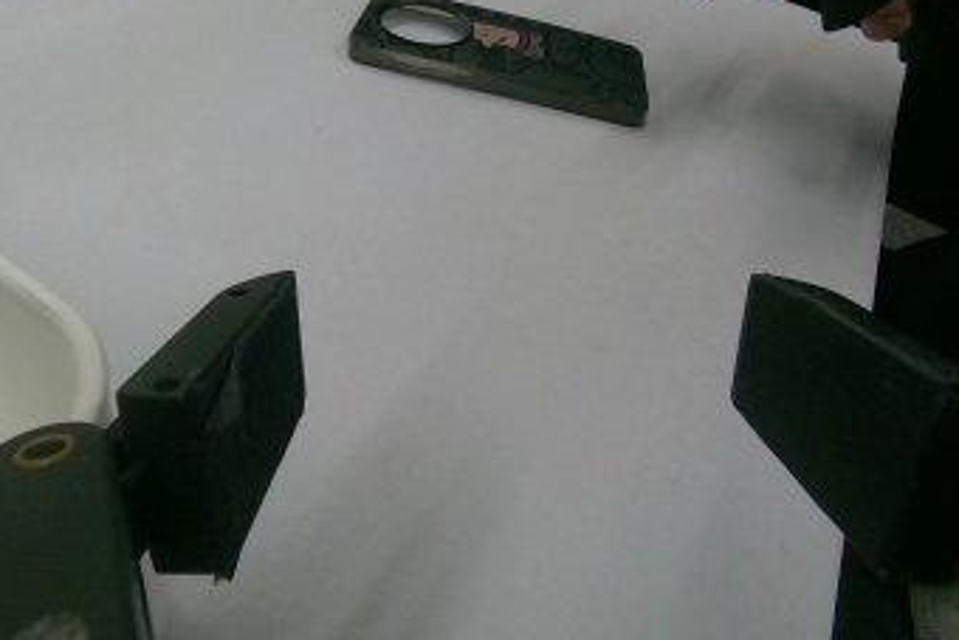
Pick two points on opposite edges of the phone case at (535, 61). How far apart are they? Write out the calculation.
Physical size ≈ 16.2 cm
Edges: (360, 21), (645, 87)
Size in the image = √((645 - 360)² + (87 - 21)²) = 293 px
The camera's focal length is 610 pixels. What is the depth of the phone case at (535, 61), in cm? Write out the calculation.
Distance from the camera = focal length × physical size / size in the image = 610 × 16.2 / 293 = 33.7 cm
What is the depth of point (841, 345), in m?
0.082
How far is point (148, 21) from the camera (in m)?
0.319
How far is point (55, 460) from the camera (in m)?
0.062
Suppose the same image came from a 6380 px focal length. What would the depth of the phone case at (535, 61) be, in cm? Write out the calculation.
Distance from the camera = focal length × physical size / size in the image = 6380 × 16.2 / 293 = 352.8 cm
